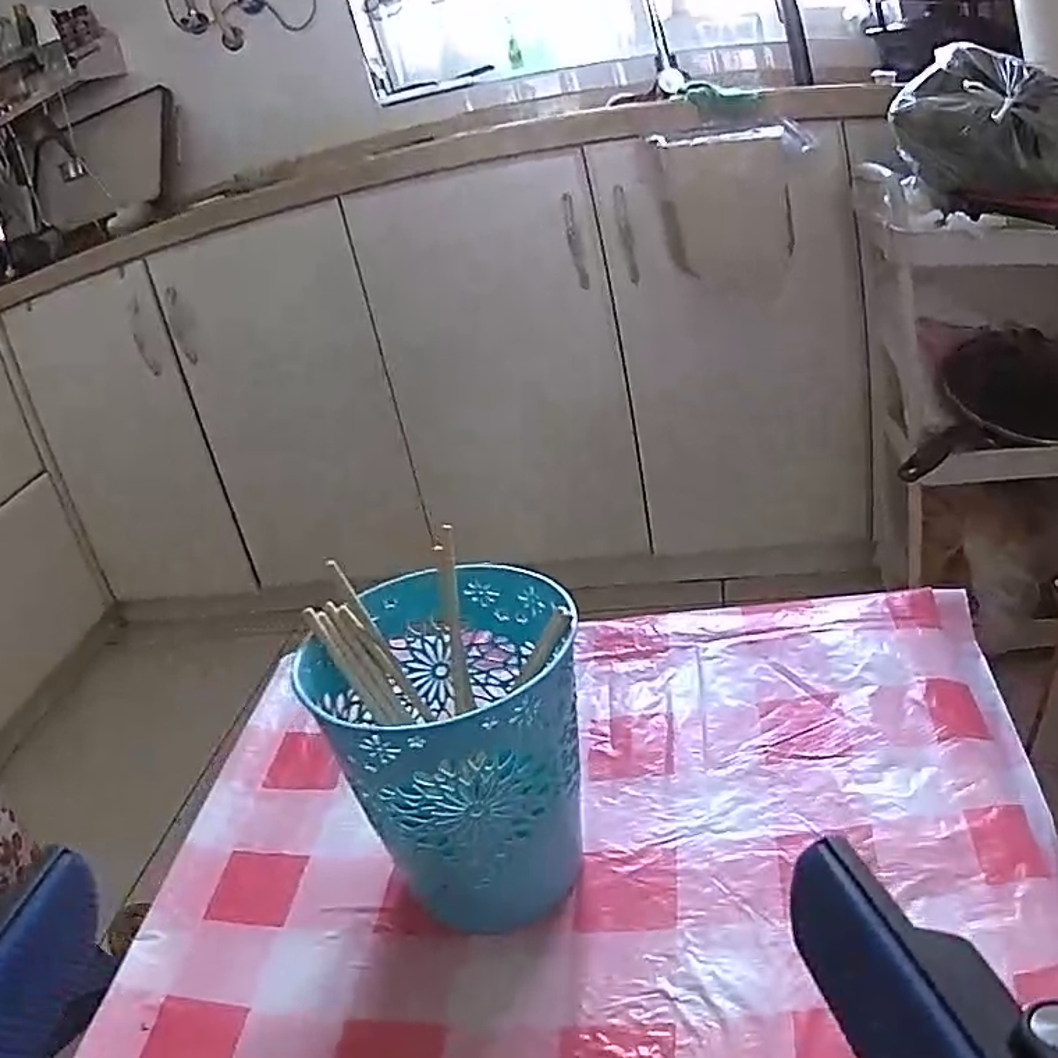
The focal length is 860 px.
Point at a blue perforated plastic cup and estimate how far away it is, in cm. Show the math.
Pixel: (472, 798)
Edge pixels: (363, 806), (575, 707)
Apparent span = sqrt((575 - 363)^2 + (806 - 707)^2) = 234 px
Real span: about 10.6 cm
Distance from the camera = focal length * real span / apparent span = 860 * 10.6 / 234 = 39.0 cm
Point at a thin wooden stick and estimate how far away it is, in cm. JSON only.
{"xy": [457, 653], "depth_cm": 43.9}
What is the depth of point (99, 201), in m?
1.632
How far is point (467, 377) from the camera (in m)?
1.289
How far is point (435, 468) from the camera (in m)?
1.391
